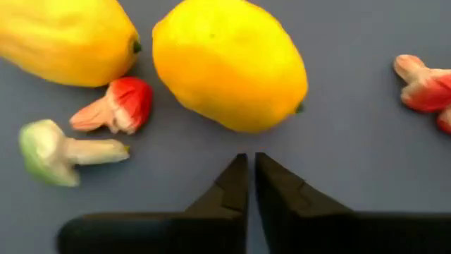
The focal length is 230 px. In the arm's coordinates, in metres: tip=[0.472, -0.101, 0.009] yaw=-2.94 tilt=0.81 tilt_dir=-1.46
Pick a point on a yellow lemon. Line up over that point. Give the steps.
Yellow lemon: at (229, 63)
Where the gripper would land: (245, 169)
Offset right in the picture: about -0.013 m
Offset up in the picture: about 0.020 m
Picture right, in the arm's axes = (cos(yaw), sin(yaw)) = (cos(-2.94), sin(-2.94)) = (-0.980, -0.200)
Picture up, in the arm's axes = (-sin(yaw), cos(yaw)) = (0.200, -0.980)
Move = offset right * picture right + offset up * picture up = -0.013 * (-0.980, -0.200) + 0.020 * (0.200, -0.980) = (0.017, -0.017) m
Goal = tip + move = (0.472, -0.101) + (0.017, -0.017) = (0.489, -0.118) m
Length of the move = sqrt(0.017^2 + (-0.017)^2) = 0.024 m
Lined up to begin with (within 0.02 m)? 0.024 >= 0.02, so no
